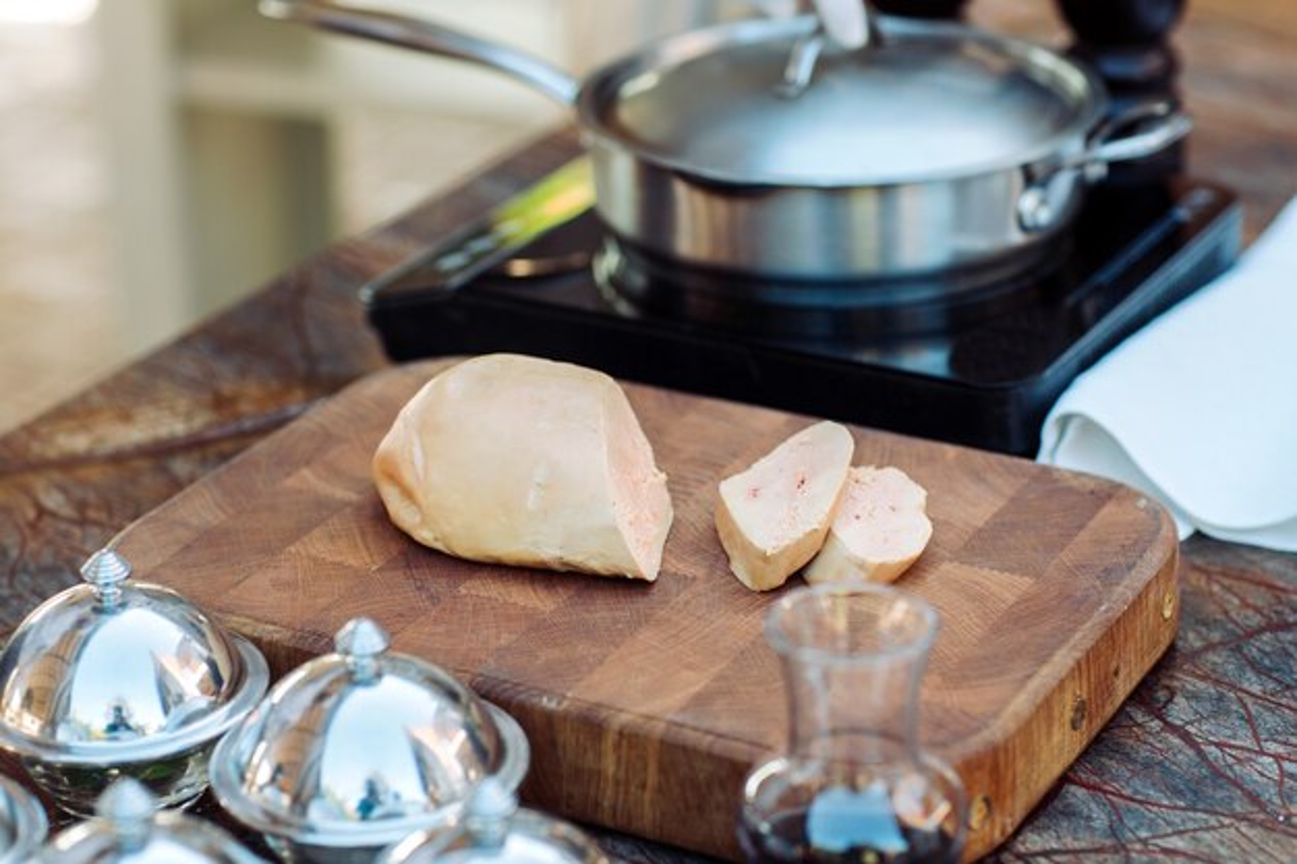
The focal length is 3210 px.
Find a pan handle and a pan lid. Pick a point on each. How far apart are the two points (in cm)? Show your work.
Pan handle: pixel (1101, 156), depth ≈ 141.4 cm
Pan lid: pixel (840, 104), depth ≈ 142.4 cm
Gap in the image plane ≈ 11.7 cm
Depth gap = 142.4 - 141.4 = 1.0 cm
Total distance = √(gap in the image plane² + depth gap²) = √(11.7² + 1.0²) = 11.7 cm
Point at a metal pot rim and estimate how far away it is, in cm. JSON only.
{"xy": [894, 25], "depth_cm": 154.5}
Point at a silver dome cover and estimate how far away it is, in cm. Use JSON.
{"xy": [361, 746], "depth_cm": 109.0}
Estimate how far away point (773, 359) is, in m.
1.407
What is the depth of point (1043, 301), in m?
1.439
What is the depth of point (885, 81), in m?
1.443
